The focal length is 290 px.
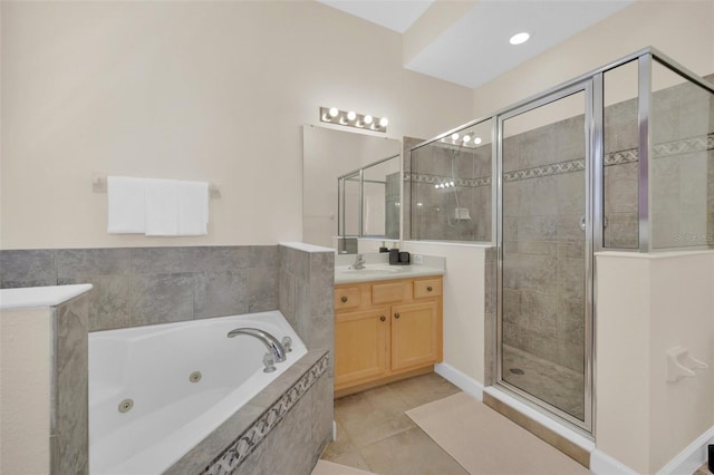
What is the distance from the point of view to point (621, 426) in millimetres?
1275

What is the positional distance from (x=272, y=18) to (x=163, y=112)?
108cm

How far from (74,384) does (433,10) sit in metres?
3.01

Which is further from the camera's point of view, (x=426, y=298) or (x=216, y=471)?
(x=426, y=298)

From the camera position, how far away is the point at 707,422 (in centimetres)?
148

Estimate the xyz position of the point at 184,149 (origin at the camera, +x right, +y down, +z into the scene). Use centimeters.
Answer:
(-115, -59, 195)

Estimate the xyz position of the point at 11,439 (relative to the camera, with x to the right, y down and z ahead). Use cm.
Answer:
(-55, 32, 47)

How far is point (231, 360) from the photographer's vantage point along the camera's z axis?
1777 millimetres

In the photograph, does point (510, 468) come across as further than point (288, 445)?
Yes

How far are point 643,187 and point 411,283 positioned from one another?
138 centimetres

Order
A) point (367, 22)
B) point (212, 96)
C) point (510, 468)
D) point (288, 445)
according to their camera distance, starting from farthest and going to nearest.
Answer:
point (367, 22), point (212, 96), point (510, 468), point (288, 445)

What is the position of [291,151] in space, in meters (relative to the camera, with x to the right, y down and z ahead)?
(-0.51, -0.68, 2.29)

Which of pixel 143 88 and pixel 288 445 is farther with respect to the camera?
pixel 143 88

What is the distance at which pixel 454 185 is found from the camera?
2.76 metres

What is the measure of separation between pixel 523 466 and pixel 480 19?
9.18ft

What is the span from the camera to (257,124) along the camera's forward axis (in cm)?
215

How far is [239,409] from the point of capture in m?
1.02

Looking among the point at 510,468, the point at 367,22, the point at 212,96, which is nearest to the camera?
the point at 510,468

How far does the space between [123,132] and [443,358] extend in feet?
8.95

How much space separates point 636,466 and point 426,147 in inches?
96.4

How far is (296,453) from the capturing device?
123 centimetres

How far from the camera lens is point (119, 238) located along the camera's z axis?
1.80m

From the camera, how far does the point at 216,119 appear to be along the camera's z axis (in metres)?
2.03
